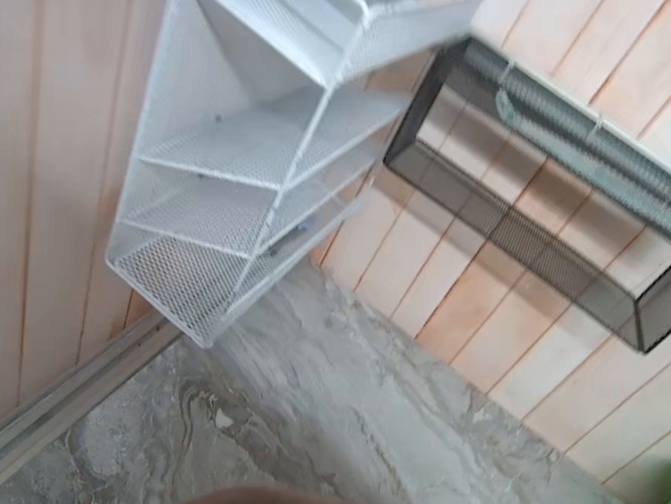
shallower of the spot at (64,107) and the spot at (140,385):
spot at (64,107)
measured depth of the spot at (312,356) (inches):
26
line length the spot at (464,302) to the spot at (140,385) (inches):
18
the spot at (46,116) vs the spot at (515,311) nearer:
spot at (46,116)
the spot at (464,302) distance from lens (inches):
29
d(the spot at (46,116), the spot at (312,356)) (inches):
16
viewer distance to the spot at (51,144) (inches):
14
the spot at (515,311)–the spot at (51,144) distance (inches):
23
